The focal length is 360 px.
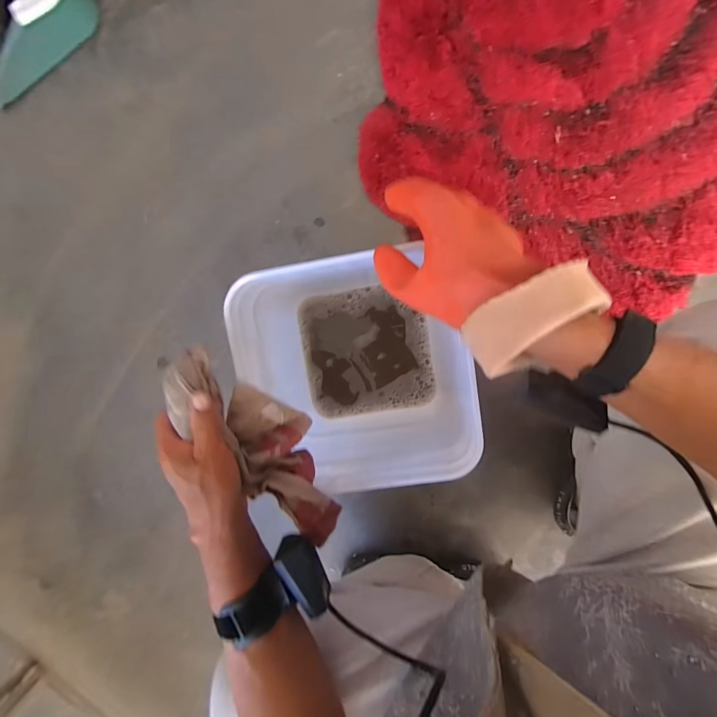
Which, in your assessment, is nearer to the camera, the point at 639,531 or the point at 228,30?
the point at 639,531

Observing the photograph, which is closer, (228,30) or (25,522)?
(228,30)

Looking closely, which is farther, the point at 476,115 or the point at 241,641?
the point at 476,115

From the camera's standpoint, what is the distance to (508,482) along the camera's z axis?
671mm

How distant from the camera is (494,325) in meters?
0.245

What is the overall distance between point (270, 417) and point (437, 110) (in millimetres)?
539

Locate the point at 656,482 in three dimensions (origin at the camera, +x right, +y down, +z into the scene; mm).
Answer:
(264, 109, 319)

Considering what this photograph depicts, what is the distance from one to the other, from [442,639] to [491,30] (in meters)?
0.779

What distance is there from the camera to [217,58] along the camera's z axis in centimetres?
61.3

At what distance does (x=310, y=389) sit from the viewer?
609 millimetres

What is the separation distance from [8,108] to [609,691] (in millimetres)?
1097

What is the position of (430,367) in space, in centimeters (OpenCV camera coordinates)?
(11.8, 1.5, 59.2)

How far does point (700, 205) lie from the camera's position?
21.82 inches

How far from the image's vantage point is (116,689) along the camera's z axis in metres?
0.766

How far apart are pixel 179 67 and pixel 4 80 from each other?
1.006 feet

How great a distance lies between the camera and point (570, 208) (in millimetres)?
569

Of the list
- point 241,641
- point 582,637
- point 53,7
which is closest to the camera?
point 582,637

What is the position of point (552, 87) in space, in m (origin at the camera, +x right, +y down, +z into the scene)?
(0.294, -0.410, 0.545)

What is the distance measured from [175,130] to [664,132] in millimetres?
804

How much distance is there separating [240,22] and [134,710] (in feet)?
4.431

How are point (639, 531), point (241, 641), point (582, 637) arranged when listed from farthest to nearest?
point (639, 531), point (241, 641), point (582, 637)

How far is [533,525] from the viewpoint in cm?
67.1

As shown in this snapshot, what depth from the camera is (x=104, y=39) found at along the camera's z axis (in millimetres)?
616
